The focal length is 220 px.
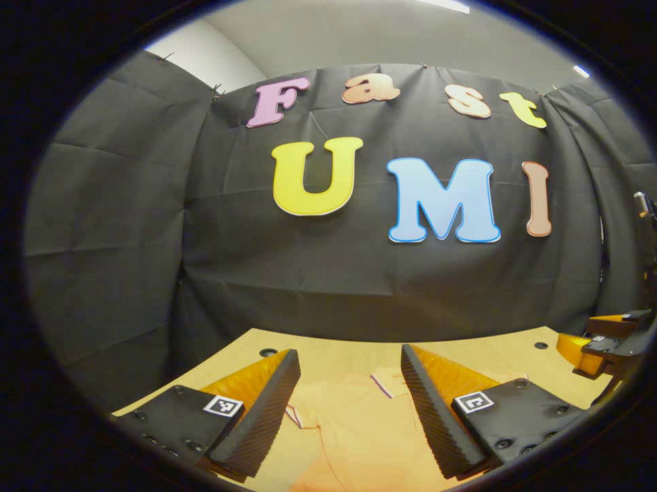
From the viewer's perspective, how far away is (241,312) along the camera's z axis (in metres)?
0.809

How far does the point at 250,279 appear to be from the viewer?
796mm

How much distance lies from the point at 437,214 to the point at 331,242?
1.205 ft

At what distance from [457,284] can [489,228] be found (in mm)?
246

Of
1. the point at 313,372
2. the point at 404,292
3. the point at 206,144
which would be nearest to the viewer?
the point at 313,372

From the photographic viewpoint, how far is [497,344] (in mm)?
489

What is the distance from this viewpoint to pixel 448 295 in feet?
2.062

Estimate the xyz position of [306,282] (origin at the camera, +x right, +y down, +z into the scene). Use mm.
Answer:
(-78, 144, 747)

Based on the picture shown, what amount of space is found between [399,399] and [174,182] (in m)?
1.313

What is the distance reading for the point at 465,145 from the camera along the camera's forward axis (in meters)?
0.610

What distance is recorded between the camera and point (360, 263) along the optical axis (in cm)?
70.9

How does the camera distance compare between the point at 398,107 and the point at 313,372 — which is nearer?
the point at 313,372

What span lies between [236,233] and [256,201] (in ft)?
0.524

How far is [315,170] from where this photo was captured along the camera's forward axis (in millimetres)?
763

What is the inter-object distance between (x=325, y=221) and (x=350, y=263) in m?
0.182

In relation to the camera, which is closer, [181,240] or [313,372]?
[313,372]

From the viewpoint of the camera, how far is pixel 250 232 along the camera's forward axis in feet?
2.617

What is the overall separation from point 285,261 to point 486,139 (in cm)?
93.6

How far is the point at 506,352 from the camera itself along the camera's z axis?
42.1 centimetres

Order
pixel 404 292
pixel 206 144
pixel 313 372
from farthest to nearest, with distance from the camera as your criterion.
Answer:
pixel 206 144 → pixel 404 292 → pixel 313 372

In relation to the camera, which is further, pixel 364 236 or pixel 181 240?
pixel 181 240

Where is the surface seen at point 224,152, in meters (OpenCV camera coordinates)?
(-0.495, -0.495, 0.852)

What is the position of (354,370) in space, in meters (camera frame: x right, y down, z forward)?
(0.065, 0.390, 0.509)
